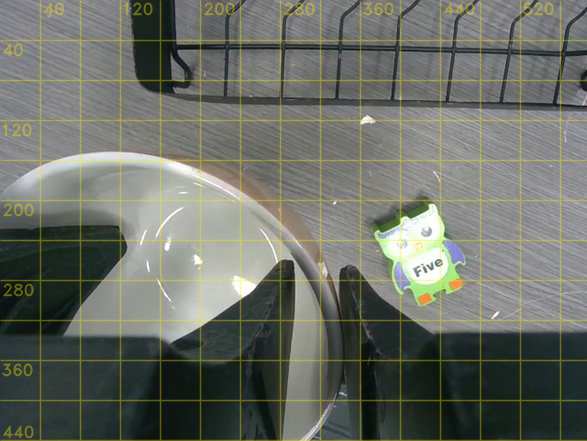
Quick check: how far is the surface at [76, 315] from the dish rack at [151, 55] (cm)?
14.3
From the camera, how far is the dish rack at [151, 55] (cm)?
22.3
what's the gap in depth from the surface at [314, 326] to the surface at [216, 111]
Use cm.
13.1
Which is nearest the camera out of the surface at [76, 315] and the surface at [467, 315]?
surface at [76, 315]
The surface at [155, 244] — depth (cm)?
17.1
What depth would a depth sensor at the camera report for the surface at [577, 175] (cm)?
27.5
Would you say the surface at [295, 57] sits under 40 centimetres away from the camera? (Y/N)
Y
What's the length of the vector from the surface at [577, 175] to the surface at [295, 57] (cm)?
22.1
